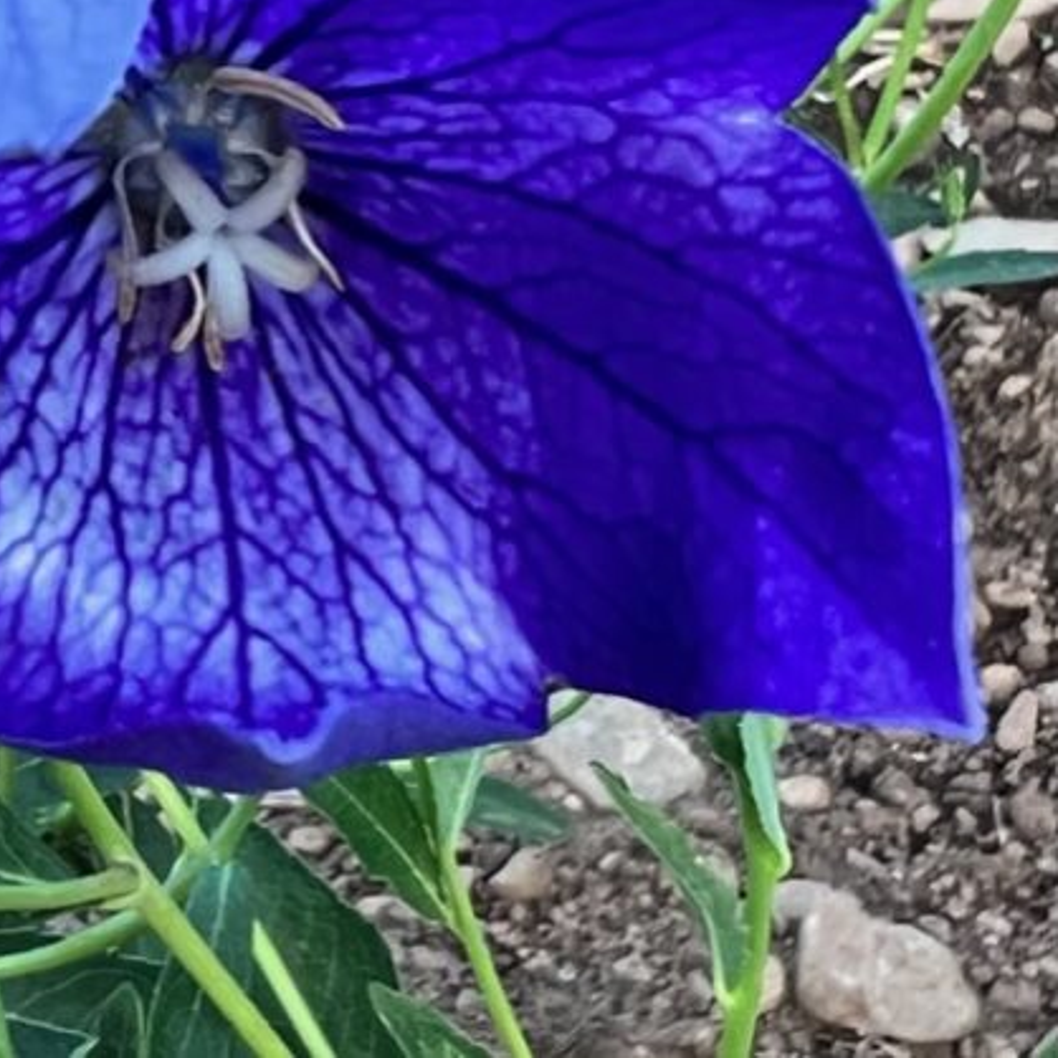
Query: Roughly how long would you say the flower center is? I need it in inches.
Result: 0.6 in
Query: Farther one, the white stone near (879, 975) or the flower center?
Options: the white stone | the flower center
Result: the white stone
